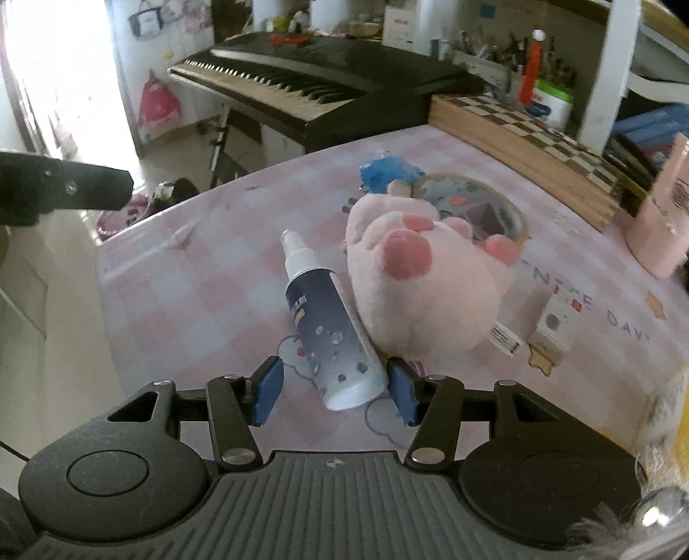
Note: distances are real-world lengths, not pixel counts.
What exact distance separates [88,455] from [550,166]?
42.2cm

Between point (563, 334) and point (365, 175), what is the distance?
6.99 inches

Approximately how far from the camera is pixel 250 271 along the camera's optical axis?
8.50 inches

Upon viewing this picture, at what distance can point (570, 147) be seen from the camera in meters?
0.310

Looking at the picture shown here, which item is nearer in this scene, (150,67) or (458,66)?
(458,66)

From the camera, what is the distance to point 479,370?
0.171 m

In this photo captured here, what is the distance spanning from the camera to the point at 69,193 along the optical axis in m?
0.086

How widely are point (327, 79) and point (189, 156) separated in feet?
5.677

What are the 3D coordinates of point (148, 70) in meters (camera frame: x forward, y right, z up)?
(1.536, -1.229, 1.446)

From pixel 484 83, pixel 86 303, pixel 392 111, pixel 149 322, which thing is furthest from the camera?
pixel 86 303

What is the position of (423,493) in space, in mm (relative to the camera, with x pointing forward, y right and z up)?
(46, 16, -36)

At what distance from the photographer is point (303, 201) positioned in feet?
0.886

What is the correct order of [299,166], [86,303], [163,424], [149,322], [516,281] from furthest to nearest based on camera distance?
1. [86,303]
2. [299,166]
3. [516,281]
4. [149,322]
5. [163,424]

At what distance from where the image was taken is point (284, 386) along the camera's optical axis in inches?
6.48

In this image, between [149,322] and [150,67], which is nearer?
[149,322]

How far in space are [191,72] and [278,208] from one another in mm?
740

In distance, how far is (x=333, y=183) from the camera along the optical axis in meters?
0.290

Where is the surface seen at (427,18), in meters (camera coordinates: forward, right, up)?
(0.486, 0.204, 0.571)

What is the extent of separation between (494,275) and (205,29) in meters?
2.439

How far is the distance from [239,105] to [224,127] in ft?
2.127

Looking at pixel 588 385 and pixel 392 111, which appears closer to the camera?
pixel 588 385

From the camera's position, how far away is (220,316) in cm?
19.2

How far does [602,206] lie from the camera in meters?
0.253
